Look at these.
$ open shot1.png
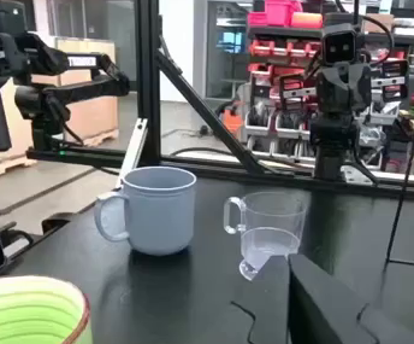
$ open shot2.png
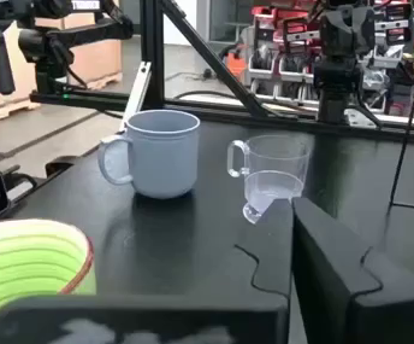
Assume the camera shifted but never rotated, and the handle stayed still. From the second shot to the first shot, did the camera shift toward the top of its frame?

yes

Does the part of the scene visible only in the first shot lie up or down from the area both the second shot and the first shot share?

up

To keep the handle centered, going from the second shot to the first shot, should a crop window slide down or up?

down

